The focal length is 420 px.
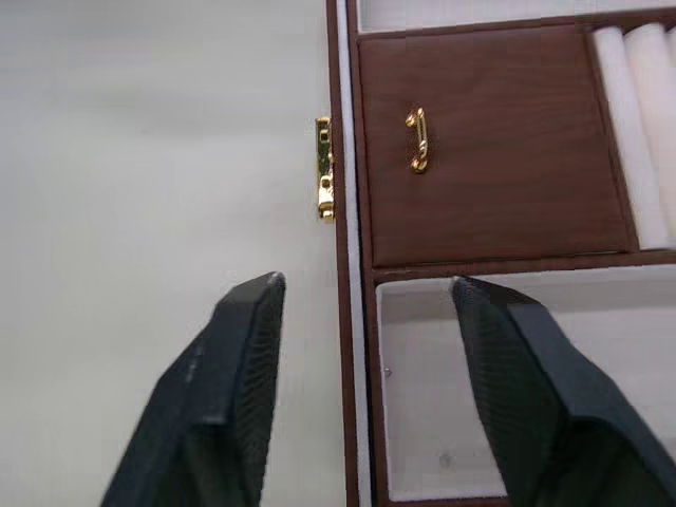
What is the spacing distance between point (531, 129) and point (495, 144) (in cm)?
1.3

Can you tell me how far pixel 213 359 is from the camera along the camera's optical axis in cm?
6.4

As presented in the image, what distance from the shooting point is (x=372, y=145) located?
0.13 metres

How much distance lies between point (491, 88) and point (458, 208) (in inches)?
1.68

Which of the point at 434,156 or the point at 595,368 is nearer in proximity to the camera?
the point at 595,368

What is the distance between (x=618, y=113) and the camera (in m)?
0.13

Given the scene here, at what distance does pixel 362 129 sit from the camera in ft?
0.43

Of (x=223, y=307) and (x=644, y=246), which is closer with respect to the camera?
(x=223, y=307)

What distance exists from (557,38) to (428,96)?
0.160 feet

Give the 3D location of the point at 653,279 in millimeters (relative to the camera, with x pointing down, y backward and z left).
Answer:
(8, -123, -96)

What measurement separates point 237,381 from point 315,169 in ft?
0.46

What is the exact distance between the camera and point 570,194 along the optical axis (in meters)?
0.12

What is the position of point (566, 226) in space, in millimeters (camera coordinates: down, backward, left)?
(-8, -120, -68)

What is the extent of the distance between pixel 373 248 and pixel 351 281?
12 millimetres

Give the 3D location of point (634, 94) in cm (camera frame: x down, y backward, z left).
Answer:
(-5.1, -13.1, -9.7)

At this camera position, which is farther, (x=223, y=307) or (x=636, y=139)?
(x=636, y=139)

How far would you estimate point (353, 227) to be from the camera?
126 mm

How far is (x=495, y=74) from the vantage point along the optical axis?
132mm

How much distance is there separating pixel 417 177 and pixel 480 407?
0.07 meters

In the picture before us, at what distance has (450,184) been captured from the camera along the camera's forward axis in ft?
0.41

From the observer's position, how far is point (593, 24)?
13.6cm
